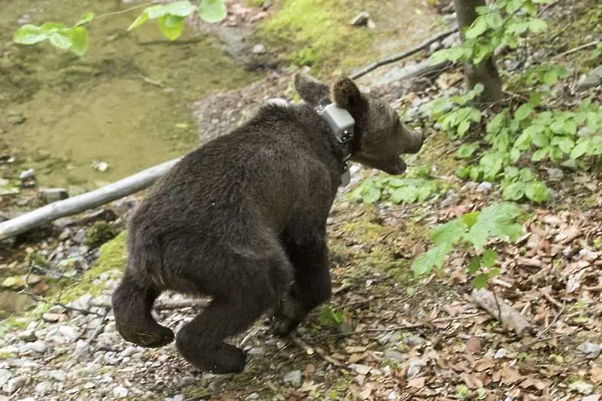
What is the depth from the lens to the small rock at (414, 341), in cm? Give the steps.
Opposite edges: (405, 341), (424, 340)
True size across the line of sight: about 12.8 cm
Apparent size = sqrt((424 - 405)^2 + (341 - 340)^2) = 19 px
Focal length: about 740 px
Depth = focal length * true size / apparent size = 740 * 12.8 / 19 = 498.5 cm
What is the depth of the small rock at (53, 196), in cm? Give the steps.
Opposite edges: (38, 196), (68, 193)
True size across the line of sight: about 34.6 cm
Apparent size = sqrt((68 - 38)^2 + (196 - 193)^2) = 30 px
Depth = focal length * true size / apparent size = 740 * 34.6 / 30 = 853.5 cm
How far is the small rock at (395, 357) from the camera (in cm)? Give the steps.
Opposite edges: (384, 354), (404, 359)
True size across the line of sight: about 13.5 cm
Apparent size = sqrt((404 - 384)^2 + (359 - 354)^2) = 21 px
Depth = focal length * true size / apparent size = 740 * 13.5 / 21 = 475.7 cm
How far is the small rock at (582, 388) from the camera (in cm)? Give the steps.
Opposite edges: (570, 383), (592, 392)
True size across the line of sight: about 13.4 cm
Apparent size = sqrt((592 - 570)^2 + (392 - 383)^2) = 24 px
Depth = focal length * true size / apparent size = 740 * 13.4 / 24 = 413.2 cm
